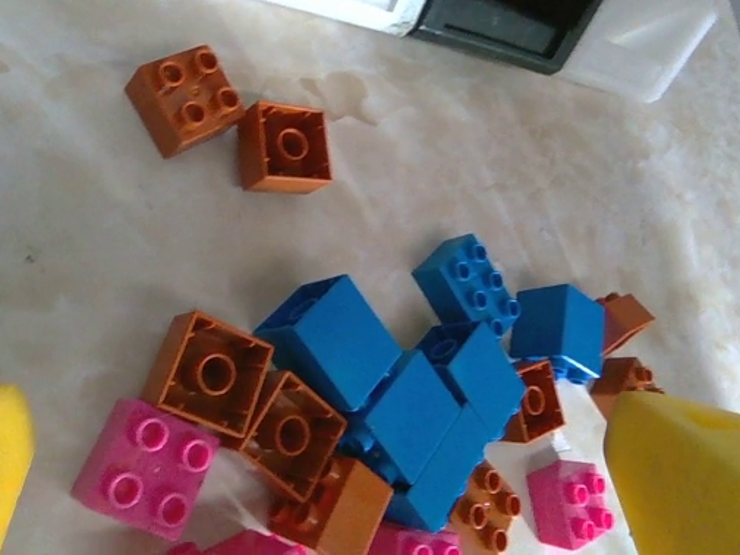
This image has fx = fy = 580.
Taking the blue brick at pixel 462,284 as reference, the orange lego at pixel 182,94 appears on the left side in the photo.
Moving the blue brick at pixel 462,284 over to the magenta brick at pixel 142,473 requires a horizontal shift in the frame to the left.
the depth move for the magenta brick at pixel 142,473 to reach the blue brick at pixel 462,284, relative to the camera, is farther
